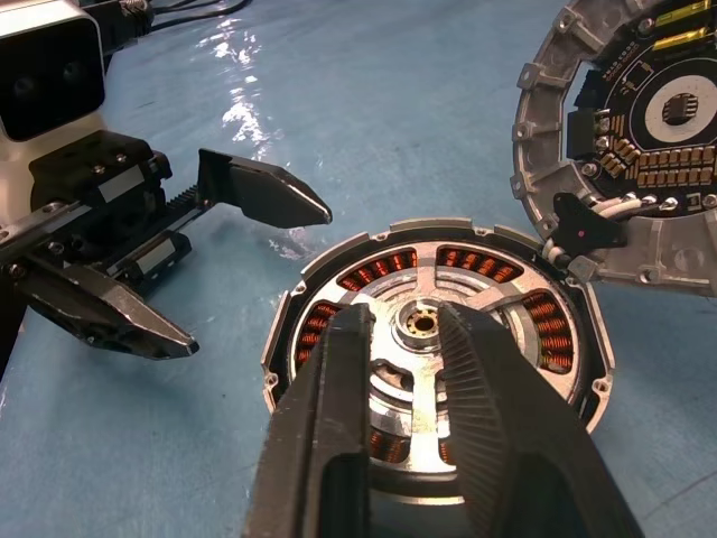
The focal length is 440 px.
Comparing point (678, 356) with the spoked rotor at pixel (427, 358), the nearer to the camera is the spoked rotor at pixel (427, 358).
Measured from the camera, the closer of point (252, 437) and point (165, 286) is point (252, 437).
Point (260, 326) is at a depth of 18.5cm.
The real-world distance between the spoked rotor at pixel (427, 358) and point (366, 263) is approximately 4.9cm.
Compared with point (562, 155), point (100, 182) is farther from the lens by 3.7cm.
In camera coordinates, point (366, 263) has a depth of 15.5cm.
